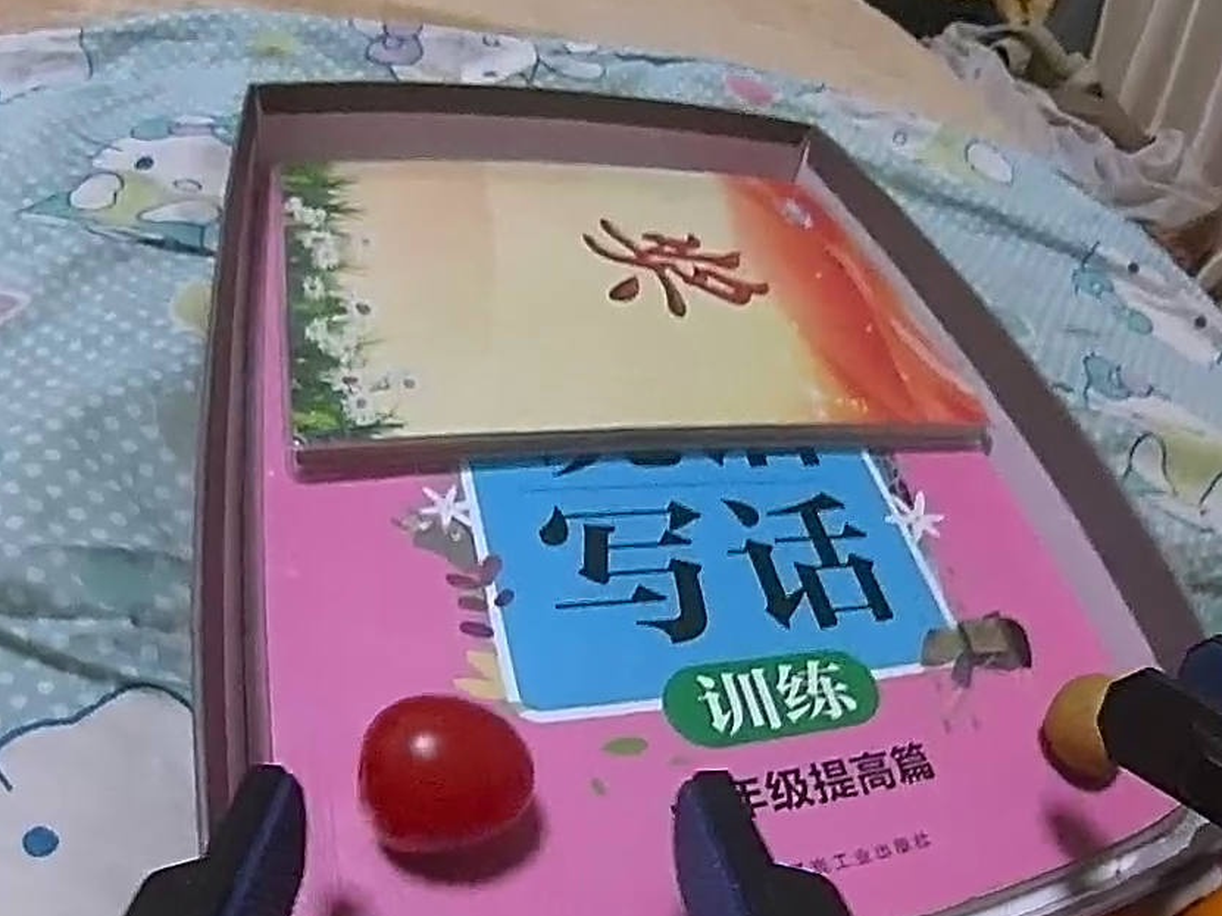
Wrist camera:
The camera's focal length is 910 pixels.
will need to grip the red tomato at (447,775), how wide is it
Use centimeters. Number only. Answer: 2.7
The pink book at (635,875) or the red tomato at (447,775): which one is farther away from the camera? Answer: pink book
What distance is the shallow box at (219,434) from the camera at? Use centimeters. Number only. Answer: 18.8
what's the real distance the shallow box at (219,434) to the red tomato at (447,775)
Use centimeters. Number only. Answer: 9.6
